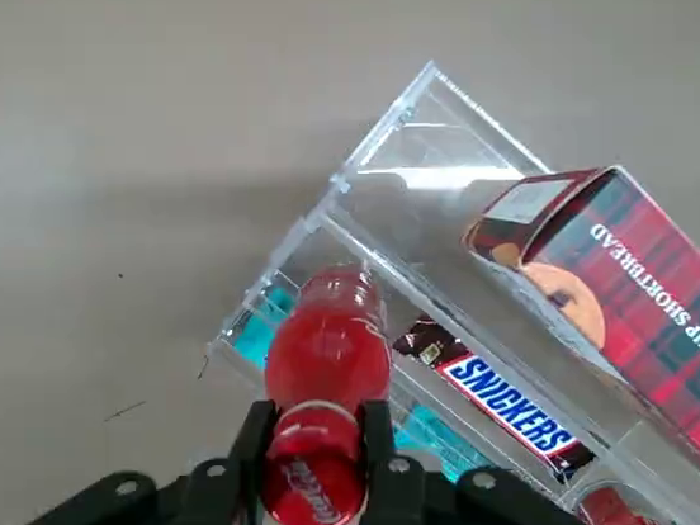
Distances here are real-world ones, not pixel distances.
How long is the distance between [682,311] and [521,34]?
27.6cm

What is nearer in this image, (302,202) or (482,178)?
(482,178)

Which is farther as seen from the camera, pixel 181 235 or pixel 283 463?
pixel 181 235

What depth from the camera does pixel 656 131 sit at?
1.184 ft

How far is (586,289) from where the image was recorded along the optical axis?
5.62 inches

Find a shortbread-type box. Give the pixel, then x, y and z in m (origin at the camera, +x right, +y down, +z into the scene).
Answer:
(652,310), at (0.089, 0.014, 0.143)

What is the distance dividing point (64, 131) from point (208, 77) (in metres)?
0.117

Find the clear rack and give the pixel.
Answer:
[425,179]

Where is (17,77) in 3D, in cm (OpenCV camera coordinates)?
(-24.7, -13.7, 35.8)

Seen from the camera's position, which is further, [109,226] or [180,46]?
[109,226]

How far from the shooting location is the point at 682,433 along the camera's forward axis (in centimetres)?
15.0

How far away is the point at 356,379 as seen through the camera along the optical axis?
168 millimetres

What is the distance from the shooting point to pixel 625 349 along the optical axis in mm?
145

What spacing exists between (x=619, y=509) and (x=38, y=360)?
0.431 meters

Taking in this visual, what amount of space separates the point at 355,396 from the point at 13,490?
408mm

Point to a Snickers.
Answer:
[507,411]

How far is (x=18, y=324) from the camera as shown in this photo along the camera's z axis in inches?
15.34

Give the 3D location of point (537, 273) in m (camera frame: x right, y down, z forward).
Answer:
(0.055, 0.003, 0.143)

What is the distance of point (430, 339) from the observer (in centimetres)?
29.2

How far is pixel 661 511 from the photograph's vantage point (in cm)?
28.7
